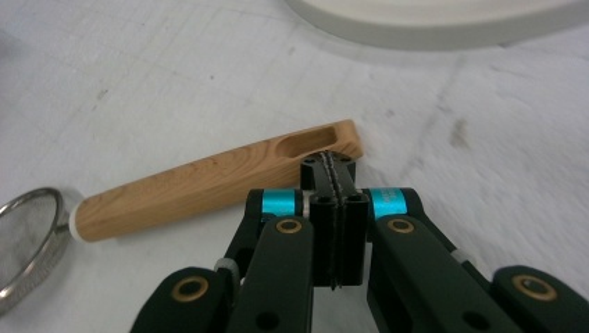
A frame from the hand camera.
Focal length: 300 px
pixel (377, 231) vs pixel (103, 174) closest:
Pixel (377, 231)
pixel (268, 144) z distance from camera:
10.0 centimeters
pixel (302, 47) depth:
14.4 centimeters
